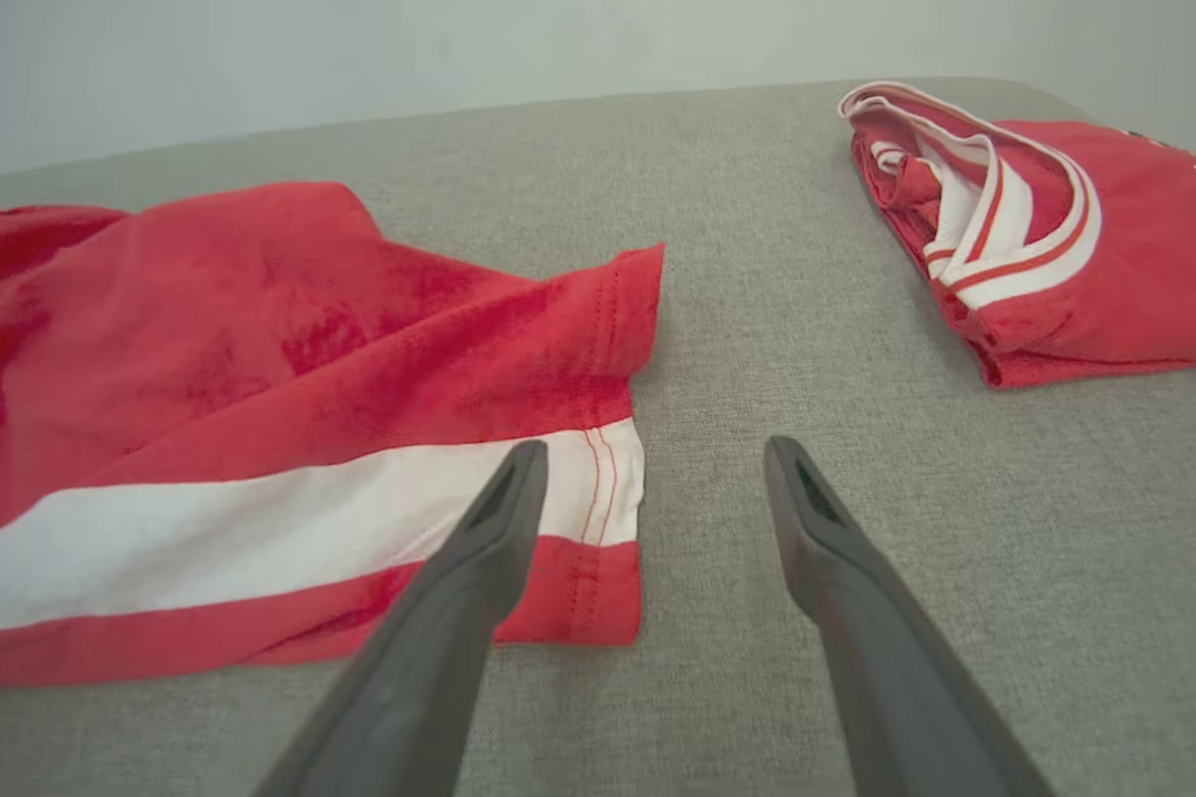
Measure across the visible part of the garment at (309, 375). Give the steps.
Actual span ≈ 13.2 cm
Edges: (303, 184), (320, 658)
Span in pixels = √((320 - 303)² + (658 - 184)²) = 474 px
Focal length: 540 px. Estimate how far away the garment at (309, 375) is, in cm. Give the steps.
Depth = focal length × actual span / span in pixels = 540 × 13.2 / 474 = 15.0 cm
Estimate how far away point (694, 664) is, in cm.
14.2
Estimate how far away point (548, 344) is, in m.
0.159
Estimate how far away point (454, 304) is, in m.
0.161
